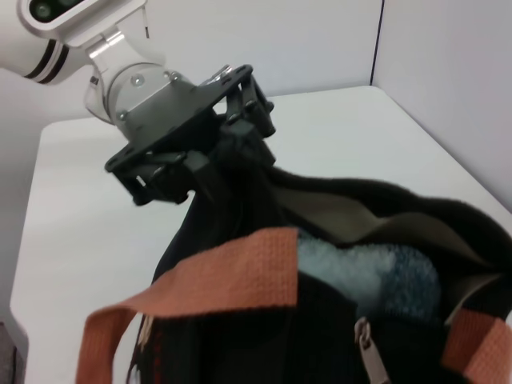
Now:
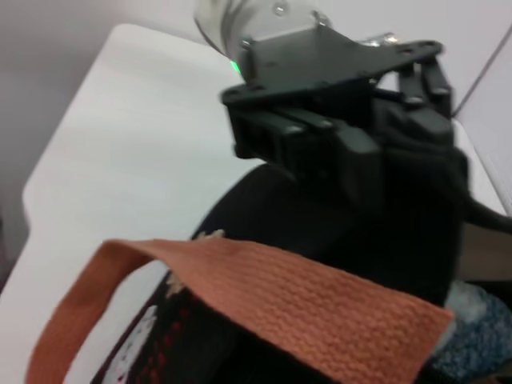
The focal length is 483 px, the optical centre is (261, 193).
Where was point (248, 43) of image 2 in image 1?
[123, 116]
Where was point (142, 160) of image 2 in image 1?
[106, 236]
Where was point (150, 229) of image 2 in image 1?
[133, 293]
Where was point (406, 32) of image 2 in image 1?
[295, 30]
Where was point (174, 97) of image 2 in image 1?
hidden
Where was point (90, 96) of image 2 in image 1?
[40, 200]
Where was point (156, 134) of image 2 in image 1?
[110, 208]
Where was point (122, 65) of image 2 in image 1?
[59, 161]
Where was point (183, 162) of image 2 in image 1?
[143, 223]
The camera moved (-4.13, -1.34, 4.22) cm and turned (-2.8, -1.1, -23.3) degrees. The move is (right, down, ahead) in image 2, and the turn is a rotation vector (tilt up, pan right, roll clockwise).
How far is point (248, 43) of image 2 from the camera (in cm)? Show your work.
Same point in image 1: (123, 116)
Lens distortion: small
Corrected for the turn = (123, 116) rotated by (2.8, 1.1, 23.3) degrees = (178, 46)
Disparity in x = 178 - 248 = -70 px
Pixels from centre = 178 - 261 = -83 px
Depth = (focal length × move right - pixels from centre × move ahead) / disparity = (483 × (-4.13) - (-83) × 4.22) / (-70) = (-1994.79 - (-350.26)) / (-70) = -1644.53 / (-70) = 23.5 cm
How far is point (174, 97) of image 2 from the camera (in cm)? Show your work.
Same point in image 1: hidden, so can't triangulate
Depth ≈ 65.0 cm
